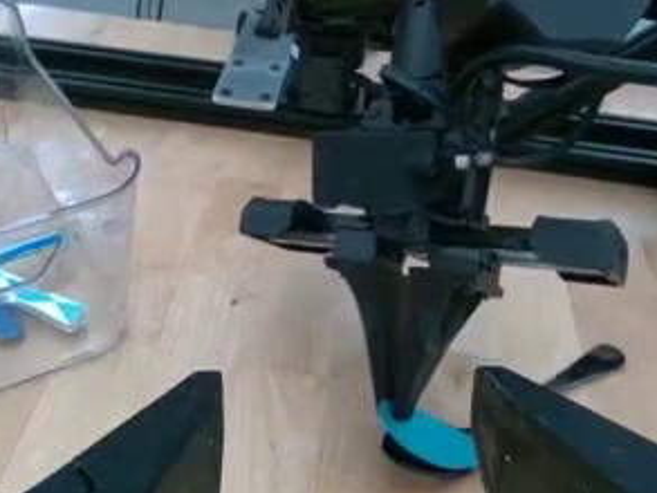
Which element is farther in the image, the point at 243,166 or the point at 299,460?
the point at 243,166

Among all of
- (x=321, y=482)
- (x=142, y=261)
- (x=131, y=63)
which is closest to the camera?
(x=321, y=482)

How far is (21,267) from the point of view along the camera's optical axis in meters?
0.301

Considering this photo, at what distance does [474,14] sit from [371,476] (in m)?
0.203

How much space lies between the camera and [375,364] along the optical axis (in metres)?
0.335

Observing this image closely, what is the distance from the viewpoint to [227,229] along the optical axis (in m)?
0.461

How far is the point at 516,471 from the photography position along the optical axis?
0.091 metres

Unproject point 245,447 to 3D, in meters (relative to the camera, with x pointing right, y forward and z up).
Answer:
(-0.039, 0.336, -0.094)

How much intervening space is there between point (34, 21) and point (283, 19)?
0.267m

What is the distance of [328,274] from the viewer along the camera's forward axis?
0.439 metres

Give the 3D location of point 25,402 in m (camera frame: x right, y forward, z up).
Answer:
(-0.147, 0.340, -0.076)

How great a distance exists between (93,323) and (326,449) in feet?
0.431

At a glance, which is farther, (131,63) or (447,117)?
(131,63)

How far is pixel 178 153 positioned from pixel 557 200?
0.273 metres

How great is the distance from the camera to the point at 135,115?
55.6cm

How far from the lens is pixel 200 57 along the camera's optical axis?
63.3 centimetres

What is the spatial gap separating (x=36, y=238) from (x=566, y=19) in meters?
0.218

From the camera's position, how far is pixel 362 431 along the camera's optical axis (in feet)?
1.159

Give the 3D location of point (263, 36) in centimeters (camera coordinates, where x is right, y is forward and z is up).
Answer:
(-5.7, 62.6, 18.0)

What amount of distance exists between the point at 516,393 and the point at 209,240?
14.56 inches

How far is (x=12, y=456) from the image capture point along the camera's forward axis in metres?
0.316

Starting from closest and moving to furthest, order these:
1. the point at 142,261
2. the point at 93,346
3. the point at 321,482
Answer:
the point at 321,482
the point at 93,346
the point at 142,261

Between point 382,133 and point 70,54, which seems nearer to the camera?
point 382,133
